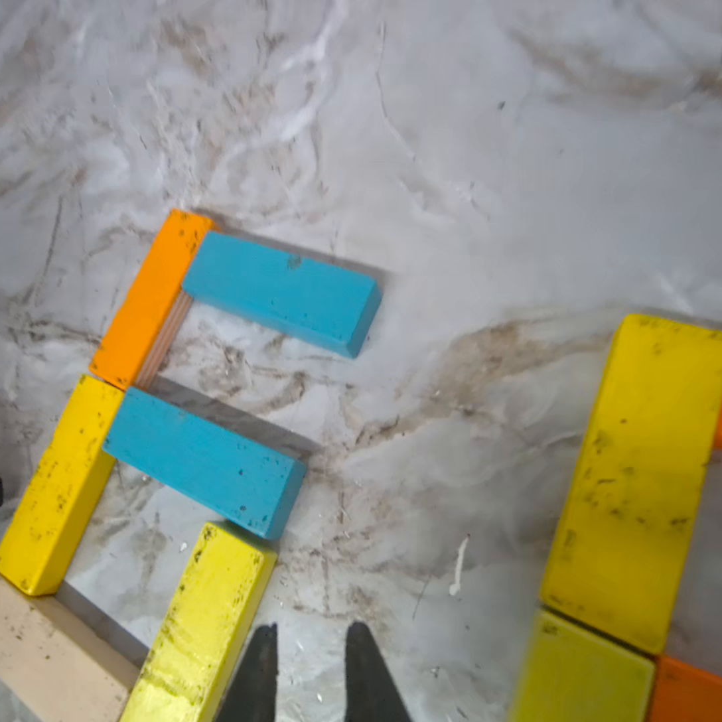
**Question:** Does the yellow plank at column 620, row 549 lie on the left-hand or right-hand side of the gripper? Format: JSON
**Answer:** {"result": "right"}

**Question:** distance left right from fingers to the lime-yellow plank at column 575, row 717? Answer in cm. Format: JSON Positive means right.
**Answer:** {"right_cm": 7.1}

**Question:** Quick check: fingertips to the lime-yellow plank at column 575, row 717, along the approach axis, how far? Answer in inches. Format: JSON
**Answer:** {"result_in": 0.4}

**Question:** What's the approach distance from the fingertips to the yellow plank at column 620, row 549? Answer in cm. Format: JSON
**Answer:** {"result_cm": 3.4}

